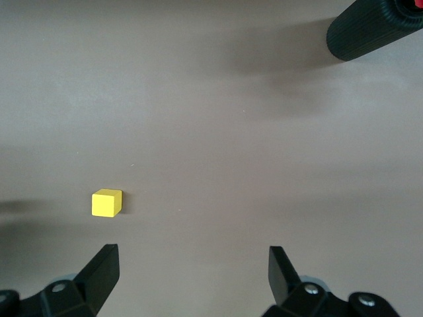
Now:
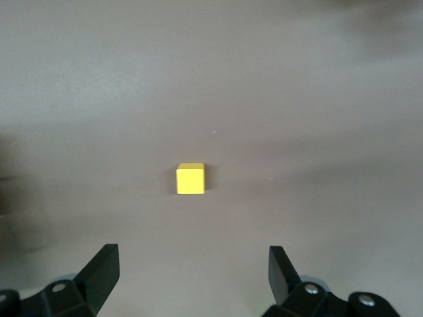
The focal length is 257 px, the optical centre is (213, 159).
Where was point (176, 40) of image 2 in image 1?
[105, 87]
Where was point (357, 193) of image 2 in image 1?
[255, 230]
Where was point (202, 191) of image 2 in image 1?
[113, 215]
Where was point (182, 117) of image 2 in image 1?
[105, 149]
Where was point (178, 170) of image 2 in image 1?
[93, 195]
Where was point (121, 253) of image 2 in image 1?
[45, 262]
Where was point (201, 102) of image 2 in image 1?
[122, 139]
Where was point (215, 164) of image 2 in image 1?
[131, 192]
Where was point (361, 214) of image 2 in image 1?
[259, 249]
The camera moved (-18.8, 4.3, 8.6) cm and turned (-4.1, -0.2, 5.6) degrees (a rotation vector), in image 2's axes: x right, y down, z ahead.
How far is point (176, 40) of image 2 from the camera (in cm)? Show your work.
Match in image 1: (105, 87)
Lens distortion: small
Without the rotation = (105, 87) rotated by (4.1, 0.2, -5.6) degrees = (96, 78)
Shift in x = 96 − 176 = -80 px
Pixels from centre = 96 − 213 = -117 px
Depth = (focal length × move right − pixels from centre × move ahead) / shift = (257 × (-18.8) − (-117) × 8.6) / (-80) = (-4831.6 − (-1006.2)) / (-80) = -3825.4 / (-80) = 47.8 cm
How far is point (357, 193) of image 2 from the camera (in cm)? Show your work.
Match in image 1: (255, 230)
Lens distortion: small
Without the rotation = (255, 230) rotated by (4.1, 0.2, -5.6) degrees = (261, 206)
Shift in x = 261 − 357 = -96 px
Pixels from centre = 261 − 213 = 48 px
Depth = (focal length × move right − pixels from centre × move ahead) / shift = (257 × (-18.8) − 48 × 8.6) / (-96) = (-4831.6 − 412.8) / (-96) = -5244.4 / (-96) = 54.6 cm
